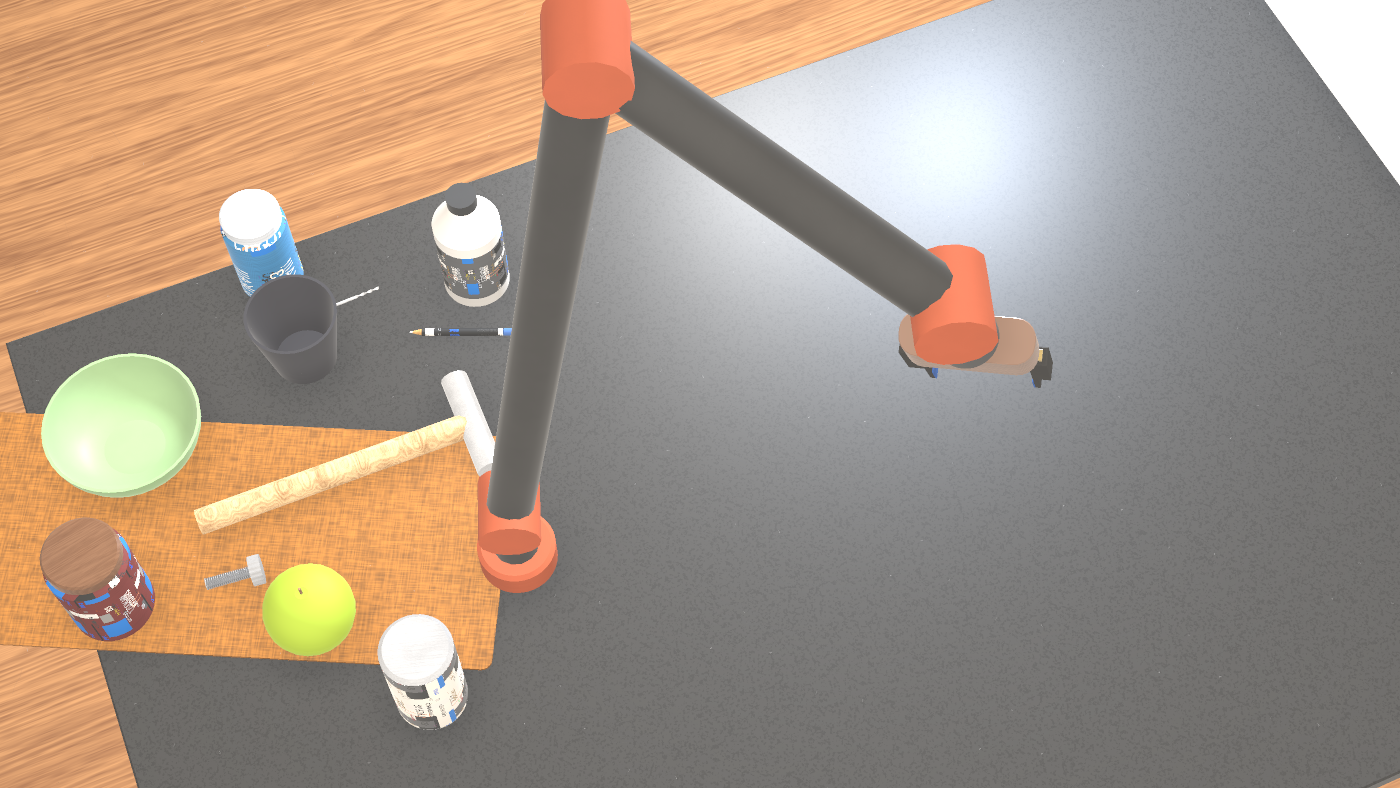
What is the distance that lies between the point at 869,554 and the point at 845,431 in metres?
0.134

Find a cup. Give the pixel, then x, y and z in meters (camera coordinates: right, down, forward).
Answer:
(294, 326), at (-0.410, -0.068, 1.981)

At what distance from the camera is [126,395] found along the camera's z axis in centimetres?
193.9

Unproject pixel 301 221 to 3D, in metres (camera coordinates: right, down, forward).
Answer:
(-0.571, -0.247, 2.809)

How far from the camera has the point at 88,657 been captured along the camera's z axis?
2.490 m

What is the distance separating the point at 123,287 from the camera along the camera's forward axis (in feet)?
9.046

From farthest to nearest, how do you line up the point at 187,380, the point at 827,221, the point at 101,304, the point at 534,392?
the point at 101,304, the point at 187,380, the point at 534,392, the point at 827,221

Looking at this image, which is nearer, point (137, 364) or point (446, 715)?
point (446, 715)

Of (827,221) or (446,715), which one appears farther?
(446,715)

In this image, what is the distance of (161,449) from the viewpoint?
1922mm

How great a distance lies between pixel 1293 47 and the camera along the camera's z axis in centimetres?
216.2

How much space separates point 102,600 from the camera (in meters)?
1.749

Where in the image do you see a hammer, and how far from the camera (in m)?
(366, 460), 1.892 m

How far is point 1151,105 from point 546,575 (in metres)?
0.845

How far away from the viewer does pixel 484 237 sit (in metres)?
1.916

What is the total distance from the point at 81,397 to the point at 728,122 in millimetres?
943

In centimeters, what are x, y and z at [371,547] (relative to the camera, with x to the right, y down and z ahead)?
(-31.4, 14.7, 187.4)

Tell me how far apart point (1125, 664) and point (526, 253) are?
0.753 m

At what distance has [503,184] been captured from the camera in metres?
2.080
